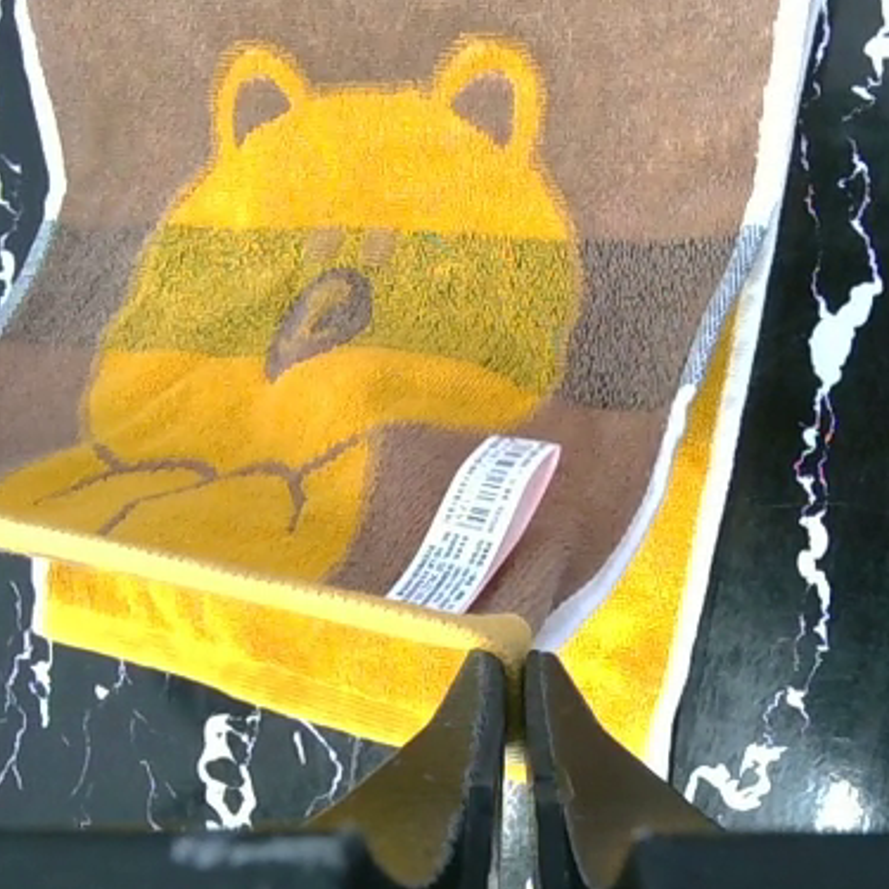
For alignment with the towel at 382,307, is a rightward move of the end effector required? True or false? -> false
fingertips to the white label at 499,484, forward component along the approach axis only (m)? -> approximately 0.084 m
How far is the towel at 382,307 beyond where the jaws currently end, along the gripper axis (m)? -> approximately 0.152 m
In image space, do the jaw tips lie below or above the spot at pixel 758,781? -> above
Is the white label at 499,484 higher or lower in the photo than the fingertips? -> higher
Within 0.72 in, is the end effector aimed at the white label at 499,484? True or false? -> false
